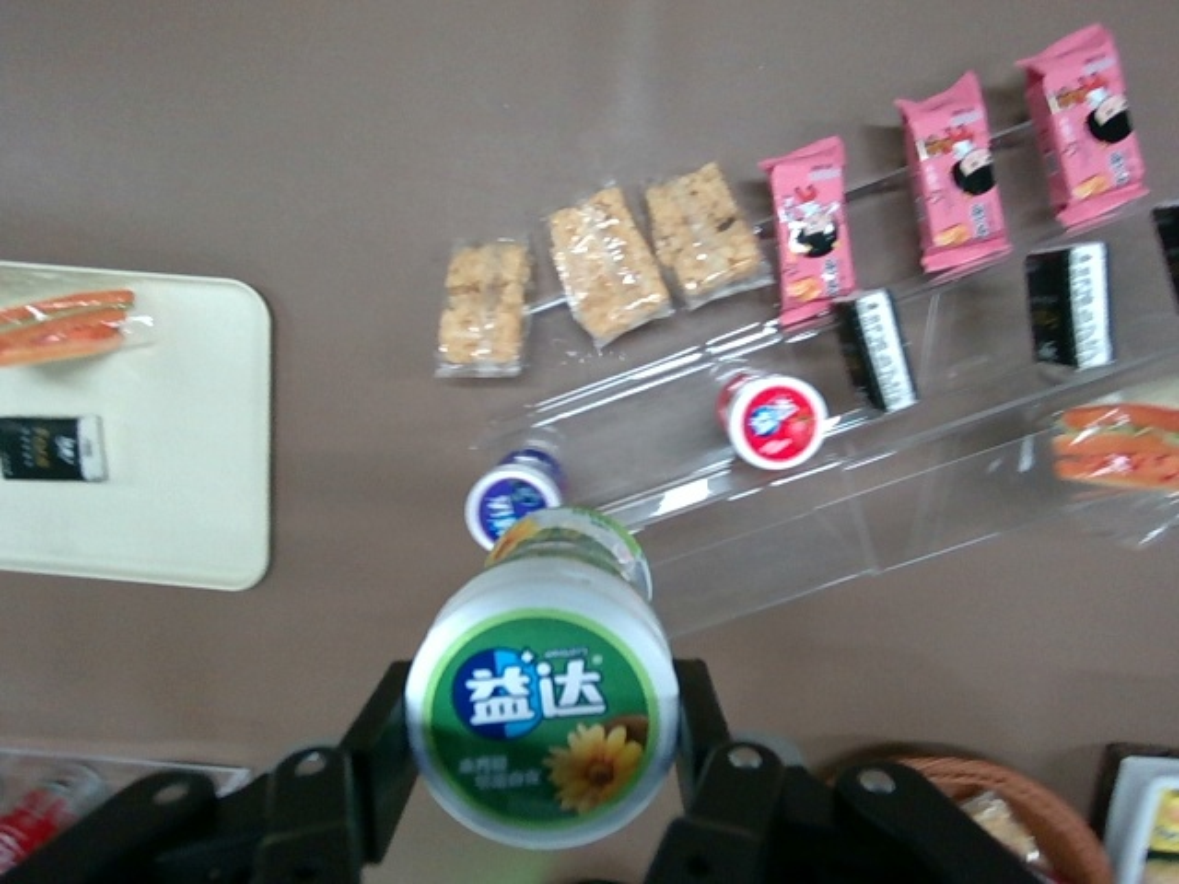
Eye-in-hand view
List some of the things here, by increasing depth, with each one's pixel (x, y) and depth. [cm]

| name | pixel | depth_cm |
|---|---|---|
| packaged sandwich | [1130, 439] | 38.2 |
| red white round container | [772, 422] | 41.4 |
| black white small box | [872, 343] | 43.1 |
| pink snack packet | [1087, 142] | 47.9 |
| pink snack packet | [962, 223] | 49.1 |
| pink snack packet | [817, 267] | 50.0 |
| packaged sandwich | [710, 251] | 51.5 |
| packaged sandwich | [483, 325] | 53.0 |
| packaged sandwich | [612, 282] | 53.2 |
| packaged sandwich | [91, 323] | 56.2 |
| black white small box | [32, 448] | 58.3 |
| clear plastic display rack | [640, 439] | 58.7 |
| brown wicker basket | [1073, 848] | 59.3 |
| white plastic tray | [185, 413] | 60.1 |
| red bottle | [63, 796] | 63.8 |

